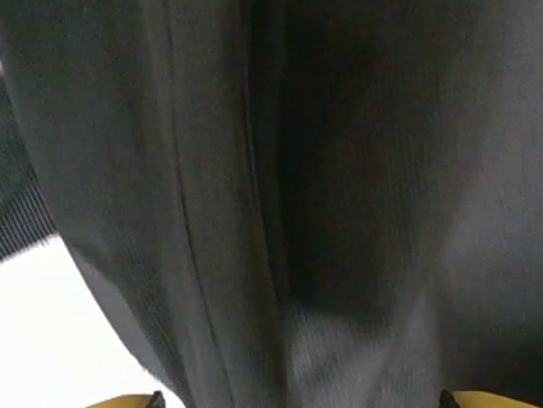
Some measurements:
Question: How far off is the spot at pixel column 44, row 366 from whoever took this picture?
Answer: Close to 20.8 centimeters.

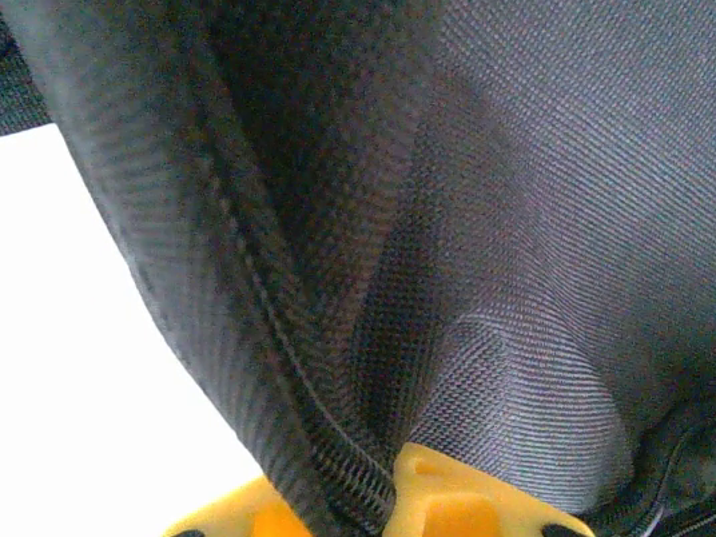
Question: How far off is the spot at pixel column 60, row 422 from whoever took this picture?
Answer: Close to 16.2 centimeters.

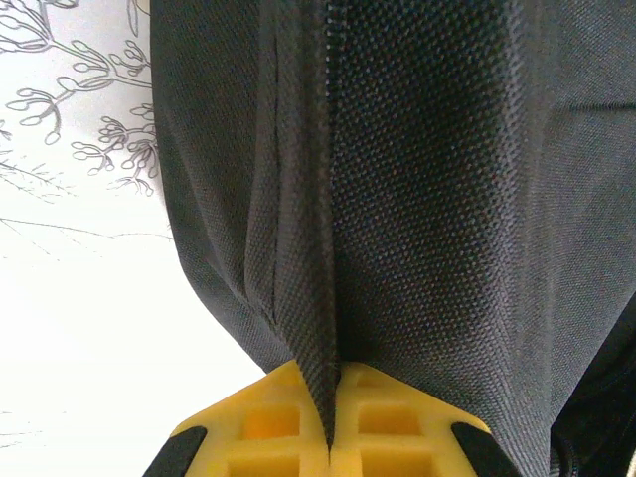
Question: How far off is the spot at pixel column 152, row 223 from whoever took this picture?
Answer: Close to 15.5 centimeters.

